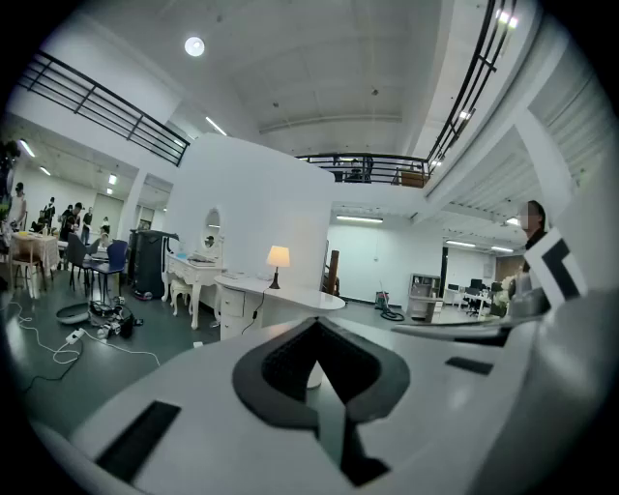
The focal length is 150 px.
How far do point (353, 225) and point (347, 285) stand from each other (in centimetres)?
170.7

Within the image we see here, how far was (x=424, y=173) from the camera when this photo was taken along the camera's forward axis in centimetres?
257.6

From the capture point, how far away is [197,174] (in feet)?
7.676

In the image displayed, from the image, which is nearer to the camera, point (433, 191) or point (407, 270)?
point (433, 191)

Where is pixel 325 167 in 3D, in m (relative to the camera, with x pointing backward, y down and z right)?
(-3.473, -2.014, 0.372)

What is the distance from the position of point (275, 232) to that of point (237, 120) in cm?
539.3

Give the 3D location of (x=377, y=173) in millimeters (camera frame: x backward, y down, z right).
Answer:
(-3035, -1698, 1553)

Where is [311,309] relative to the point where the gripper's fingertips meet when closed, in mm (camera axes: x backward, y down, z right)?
(-776, 351, -1)

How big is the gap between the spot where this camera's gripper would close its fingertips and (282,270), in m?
1.519

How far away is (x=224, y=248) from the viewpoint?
1.868m

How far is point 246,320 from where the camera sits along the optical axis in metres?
1.130

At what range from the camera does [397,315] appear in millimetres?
2845

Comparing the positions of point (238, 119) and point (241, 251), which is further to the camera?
point (238, 119)

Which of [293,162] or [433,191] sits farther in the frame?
[433,191]

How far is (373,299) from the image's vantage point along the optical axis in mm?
3674

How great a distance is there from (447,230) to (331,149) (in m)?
5.225

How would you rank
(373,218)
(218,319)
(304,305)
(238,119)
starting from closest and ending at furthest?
(304,305) < (218,319) < (373,218) < (238,119)

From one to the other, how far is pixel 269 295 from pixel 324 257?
0.692 meters

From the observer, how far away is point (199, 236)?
205.0cm

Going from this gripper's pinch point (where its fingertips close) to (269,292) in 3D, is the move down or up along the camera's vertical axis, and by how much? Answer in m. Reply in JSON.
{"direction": "down", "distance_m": 0.299}

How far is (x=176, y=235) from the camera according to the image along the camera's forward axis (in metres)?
2.089

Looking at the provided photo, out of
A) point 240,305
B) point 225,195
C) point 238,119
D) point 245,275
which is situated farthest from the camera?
point 238,119

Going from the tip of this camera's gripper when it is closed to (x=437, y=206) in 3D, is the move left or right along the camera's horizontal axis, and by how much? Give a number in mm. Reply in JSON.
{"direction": "right", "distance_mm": 2404}

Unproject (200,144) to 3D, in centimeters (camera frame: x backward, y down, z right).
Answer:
(-255.6, -241.2, -260.0)

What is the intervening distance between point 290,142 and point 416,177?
5.191m

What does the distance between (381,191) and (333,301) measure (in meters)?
2.653

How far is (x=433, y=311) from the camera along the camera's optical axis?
2858 mm
